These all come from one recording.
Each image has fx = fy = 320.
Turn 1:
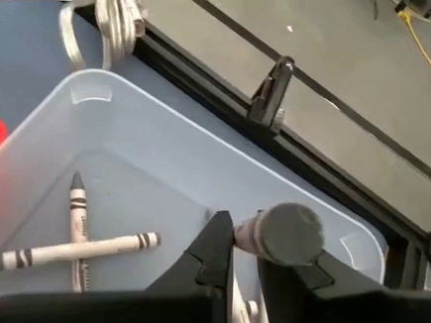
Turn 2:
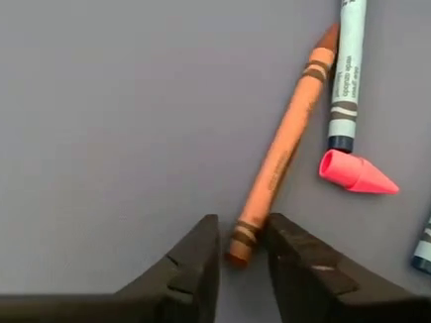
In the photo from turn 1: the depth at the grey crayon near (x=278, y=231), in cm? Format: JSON {"value_cm": 6}
